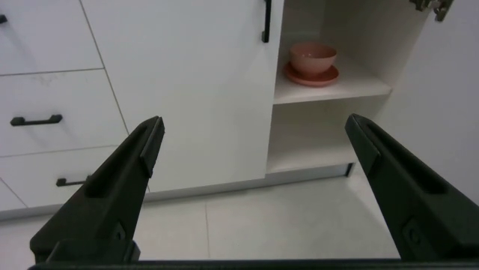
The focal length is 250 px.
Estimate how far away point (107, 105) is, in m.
0.575
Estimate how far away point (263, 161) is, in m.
0.771
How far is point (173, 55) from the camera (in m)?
0.529
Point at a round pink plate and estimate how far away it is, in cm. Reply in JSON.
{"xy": [325, 78], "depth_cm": 72.8}
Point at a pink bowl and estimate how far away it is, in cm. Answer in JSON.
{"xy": [311, 64], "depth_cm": 70.8}
